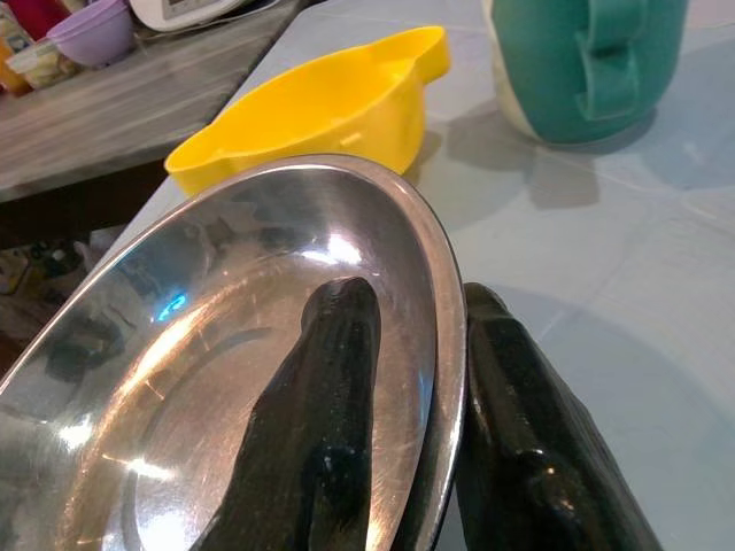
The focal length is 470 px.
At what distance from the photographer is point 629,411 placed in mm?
121

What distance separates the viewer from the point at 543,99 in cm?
18.5

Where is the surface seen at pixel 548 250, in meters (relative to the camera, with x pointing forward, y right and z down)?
(0.164, 0.064, -0.007)

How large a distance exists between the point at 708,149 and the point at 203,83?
1.563 feet

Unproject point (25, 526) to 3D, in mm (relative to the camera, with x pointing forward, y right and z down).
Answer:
(148, -110, 82)

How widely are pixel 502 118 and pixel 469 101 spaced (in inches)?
1.41

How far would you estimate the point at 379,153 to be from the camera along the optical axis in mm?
182

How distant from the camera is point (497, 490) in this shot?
60mm

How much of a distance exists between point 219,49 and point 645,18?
0.565 meters

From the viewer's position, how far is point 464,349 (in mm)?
73

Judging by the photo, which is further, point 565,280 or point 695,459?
point 565,280

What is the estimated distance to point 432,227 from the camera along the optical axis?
0.099m

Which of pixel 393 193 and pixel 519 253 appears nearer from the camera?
pixel 393 193

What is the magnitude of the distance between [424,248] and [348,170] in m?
0.049

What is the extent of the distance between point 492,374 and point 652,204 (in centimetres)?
13.6

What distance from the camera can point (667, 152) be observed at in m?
0.187

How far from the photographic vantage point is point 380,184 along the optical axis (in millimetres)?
120

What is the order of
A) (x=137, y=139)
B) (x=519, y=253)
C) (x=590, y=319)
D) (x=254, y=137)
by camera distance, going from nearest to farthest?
(x=590, y=319), (x=519, y=253), (x=254, y=137), (x=137, y=139)

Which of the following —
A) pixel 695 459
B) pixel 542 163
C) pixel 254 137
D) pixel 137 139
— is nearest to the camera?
pixel 695 459

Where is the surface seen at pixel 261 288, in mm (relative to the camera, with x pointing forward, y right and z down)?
(176, -41, 7)

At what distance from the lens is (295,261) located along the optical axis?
17.3 cm

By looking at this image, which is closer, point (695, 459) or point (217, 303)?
point (695, 459)

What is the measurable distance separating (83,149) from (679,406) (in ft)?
1.781
